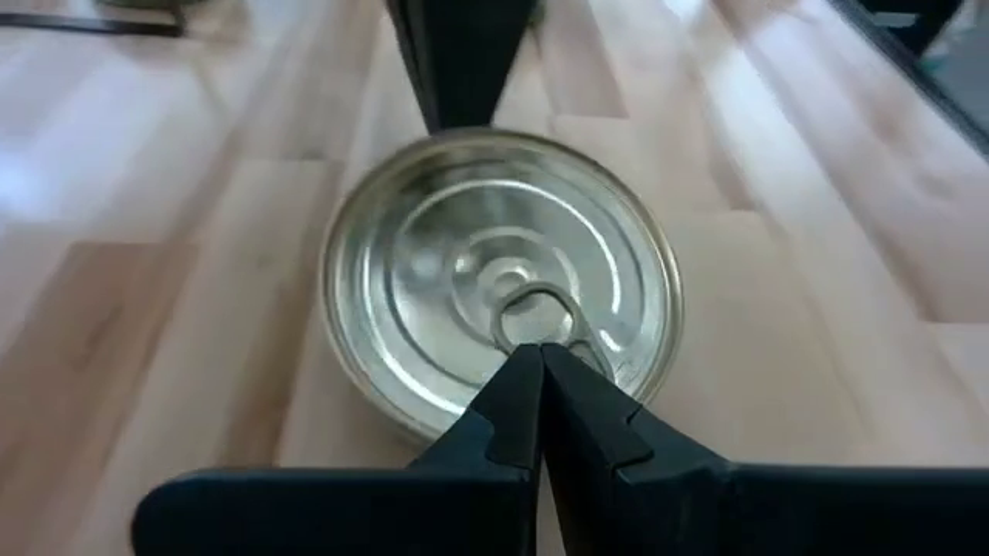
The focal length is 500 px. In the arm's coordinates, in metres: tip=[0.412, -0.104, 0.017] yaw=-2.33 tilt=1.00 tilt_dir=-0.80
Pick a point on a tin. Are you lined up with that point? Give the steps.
Tin: pixel (489, 213)
Going straight down, the gripper lands at: (530, 416)
Offset right in the image ≈ -0.013 m
Offset up in the image ≈ 0.031 m
Image right, in the arm's axes = (cos(yaw), sin(yaw)) = (cos(-2.33), sin(-2.33)) = (-0.688, -0.725)
Image up, in the arm's axes = (-sin(yaw), cos(yaw)) = (0.725, -0.688)
Move = offset right * image right + offset up * image up = -0.013 * (-0.688, -0.725) + 0.031 * (0.725, -0.688) = (0.031, -0.012) m
New position = tip + move = (0.412, -0.104) + (0.031, -0.012) = (0.443, -0.116) m
Distance to move = sqrt(0.031^2 + (-0.012)^2) = 0.033 m
Lined up (within 0.02 m)? 0.033 >= 0.02, so no
